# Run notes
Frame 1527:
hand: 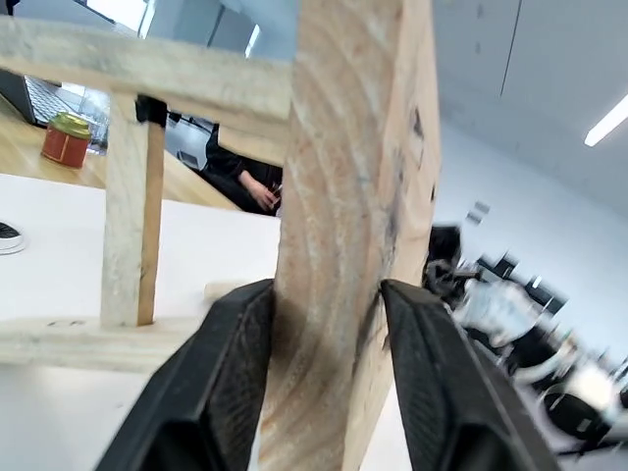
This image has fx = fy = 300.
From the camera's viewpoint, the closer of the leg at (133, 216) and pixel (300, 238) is pixel (300, 238).
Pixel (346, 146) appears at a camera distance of 3 in.
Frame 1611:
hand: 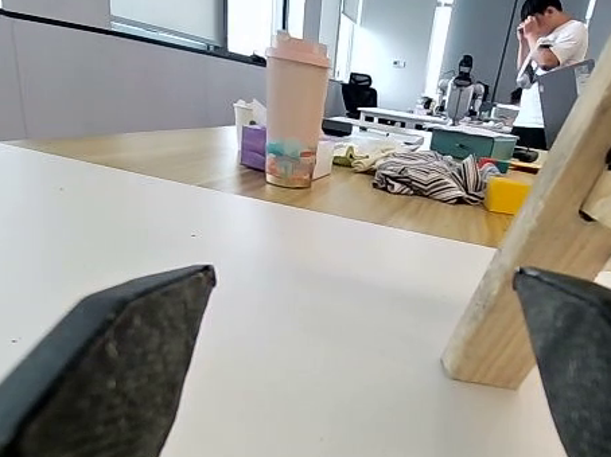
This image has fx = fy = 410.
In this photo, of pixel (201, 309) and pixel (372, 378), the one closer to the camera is pixel (201, 309).
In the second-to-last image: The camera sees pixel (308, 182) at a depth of 3 in.
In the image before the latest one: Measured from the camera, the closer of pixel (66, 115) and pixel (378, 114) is pixel (378, 114).
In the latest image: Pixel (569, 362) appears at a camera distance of 3 in.
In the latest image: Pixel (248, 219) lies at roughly 15 in from the camera.
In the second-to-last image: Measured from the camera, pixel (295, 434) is 4 in away.
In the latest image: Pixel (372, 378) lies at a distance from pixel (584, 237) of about 4 in.
